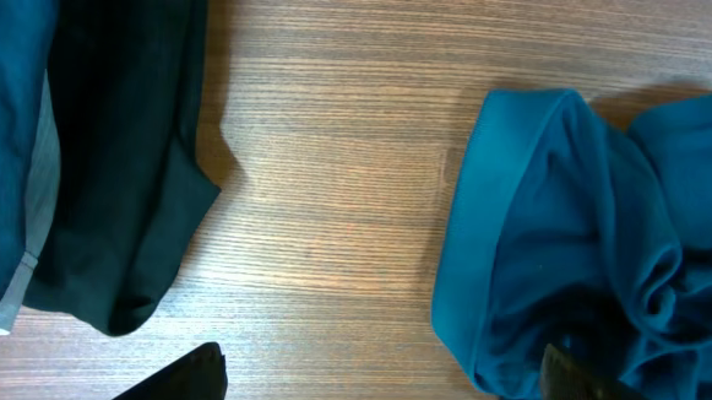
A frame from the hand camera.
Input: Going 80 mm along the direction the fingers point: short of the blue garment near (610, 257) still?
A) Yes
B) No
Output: A
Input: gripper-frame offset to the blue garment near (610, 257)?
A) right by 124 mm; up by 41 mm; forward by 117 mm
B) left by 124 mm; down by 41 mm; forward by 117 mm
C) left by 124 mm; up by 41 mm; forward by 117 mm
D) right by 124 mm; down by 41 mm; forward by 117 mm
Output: D
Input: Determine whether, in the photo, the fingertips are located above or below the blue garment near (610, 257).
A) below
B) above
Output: A
